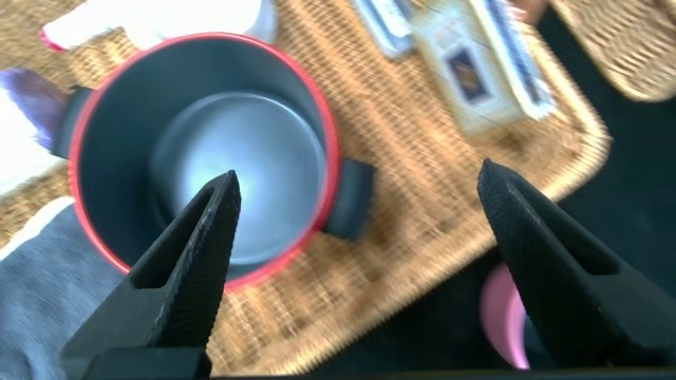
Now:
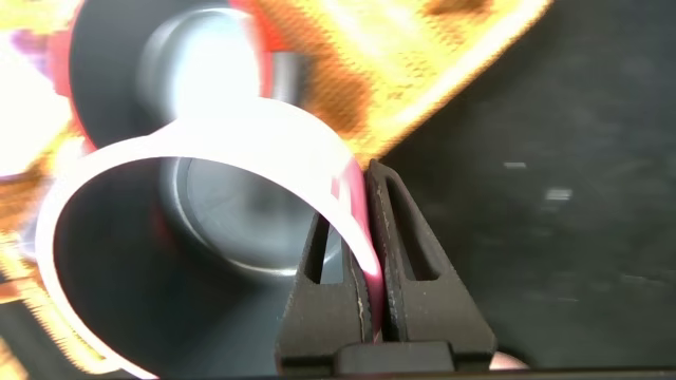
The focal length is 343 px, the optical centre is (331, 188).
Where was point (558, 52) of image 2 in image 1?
[579, 194]
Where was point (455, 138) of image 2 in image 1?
[489, 261]
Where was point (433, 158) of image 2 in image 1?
[466, 279]
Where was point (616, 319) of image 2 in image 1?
out of view
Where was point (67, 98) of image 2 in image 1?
[72, 160]
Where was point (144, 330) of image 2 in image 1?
on the gripper
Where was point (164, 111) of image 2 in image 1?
[175, 187]
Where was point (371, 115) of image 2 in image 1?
[408, 227]
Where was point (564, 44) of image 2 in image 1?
[584, 188]
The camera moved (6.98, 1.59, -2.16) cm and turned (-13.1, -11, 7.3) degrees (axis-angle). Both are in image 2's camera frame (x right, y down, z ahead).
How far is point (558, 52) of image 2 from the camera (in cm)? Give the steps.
In image 1: (579, 194)
Lens distortion: small
With the camera's turn undone = (579, 194) rotated by (13.1, 11, -7.3) degrees = (703, 64)
Disparity in x = 703 - 558 = 145 px
Pixels from centre = 703 - 331 = 372 px
Depth = (focal length * move right - pixels from centre * move ahead) / disparity = (343 * 6.98 - 372 * (-2.16)) / 145 = (2394.14 - (-803.52)) / 145 = 3197.66 / 145 = 22.1 cm
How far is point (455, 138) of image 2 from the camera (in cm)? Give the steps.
In image 1: (489, 261)
Lens distortion: small
With the camera's turn undone = (489, 261) rotated by (13.1, 11, -7.3) degrees = (578, 158)
Disparity in x = 578 - 455 = 123 px
Pixels from centre = 578 - 331 = 247 px
Depth = (focal length * move right - pixels from centre * move ahead) / disparity = (343 * 6.98 - 247 * (-2.16)) / 123 = (2394.14 - (-533.52)) / 123 = 2927.66 / 123 = 23.8 cm
